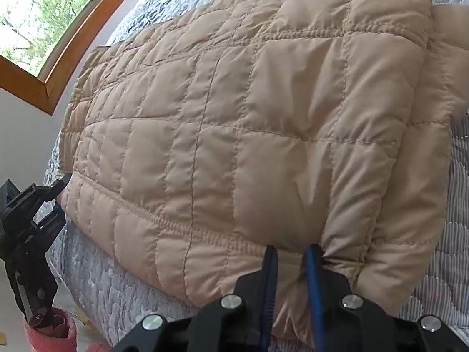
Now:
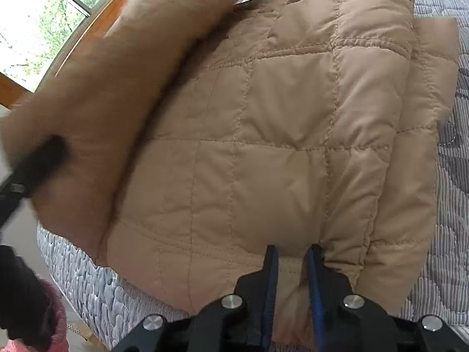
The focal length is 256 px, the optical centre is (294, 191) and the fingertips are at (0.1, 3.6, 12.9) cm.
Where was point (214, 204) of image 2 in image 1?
[215, 191]
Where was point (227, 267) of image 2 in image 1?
[226, 254]
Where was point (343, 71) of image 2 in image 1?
[353, 58]
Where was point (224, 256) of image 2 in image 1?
[223, 243]
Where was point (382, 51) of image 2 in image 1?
[395, 39]
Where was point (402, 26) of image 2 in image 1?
[418, 13]
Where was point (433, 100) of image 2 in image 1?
[447, 93]
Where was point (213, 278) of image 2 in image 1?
[211, 264]
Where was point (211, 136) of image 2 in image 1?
[214, 120]
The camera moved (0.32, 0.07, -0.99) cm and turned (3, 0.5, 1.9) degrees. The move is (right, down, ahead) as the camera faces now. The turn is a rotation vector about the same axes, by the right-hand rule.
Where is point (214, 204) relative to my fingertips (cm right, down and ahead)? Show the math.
In image 1: (215, 191)
Lens distortion: small
Corrected for the turn = (215, 191) rotated by (-3, -0.5, -1.9) degrees = (213, 207)
Parallax in y = 207 - 204 = 3 px, too small to triangulate
Depth by eye: about 13.6 cm
Right of the camera: about -4.4 cm
Down from the camera: about 0.7 cm
Offset = (right, down, depth) - fingertips = (-4.4, 0.7, 13.6) - (0.1, 3.6, 12.9) = (-4.5, -2.9, 0.7) cm
Is that point where the fingertips would close? no
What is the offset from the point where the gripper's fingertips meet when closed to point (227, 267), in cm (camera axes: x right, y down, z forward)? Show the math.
In image 1: (226, 254)
Lens distortion: small
Corrected for the turn = (226, 254) rotated by (-3, -0.5, -1.9) degrees = (225, 271)
Parallax in y = 271 - 267 = 4 px, too small to triangulate
Depth by eye: about 13.1 cm
Right of the camera: about -3.6 cm
Down from the camera: about 4.1 cm
Offset = (right, down, depth) - fingertips = (-3.6, 4.1, 13.1) - (0.1, 3.6, 12.9) = (-3.7, 0.5, 0.2) cm
Is that point where the fingertips would close? maybe
